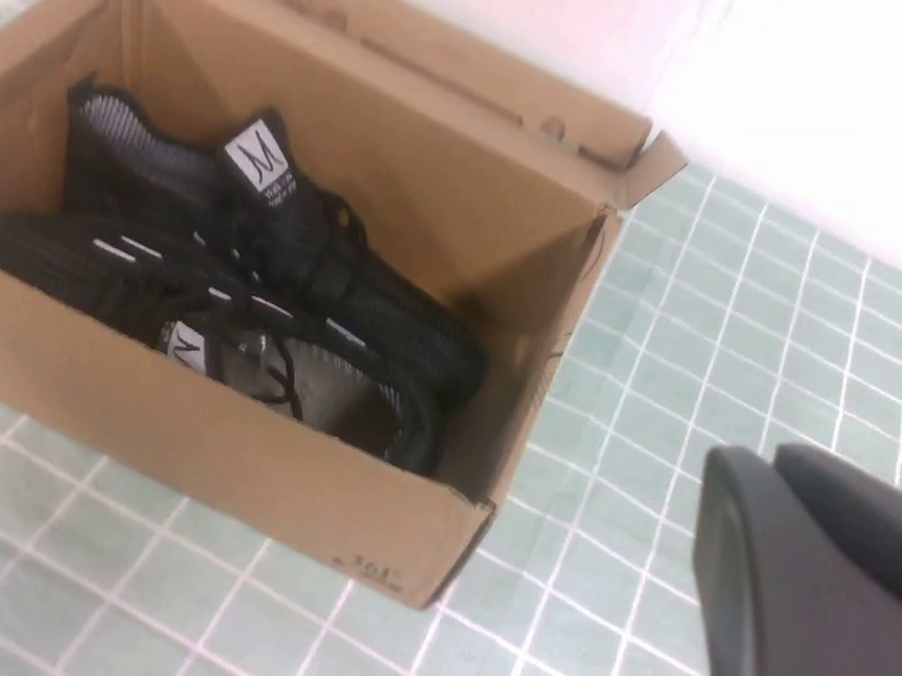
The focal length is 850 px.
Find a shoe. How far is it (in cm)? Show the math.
Pixel: (127, 183)
Edges: (70, 106), (436, 301)
Span in pixels = √((436 − 70)² + (301 − 106)²) = 415 px
Actual span ≈ 25.0 cm
Distance = focal length × actual span / span in pixels = 850 × 25.0 / 415 = 51.2 cm
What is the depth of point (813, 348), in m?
0.763
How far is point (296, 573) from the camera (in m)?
0.495
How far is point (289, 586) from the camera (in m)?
0.489
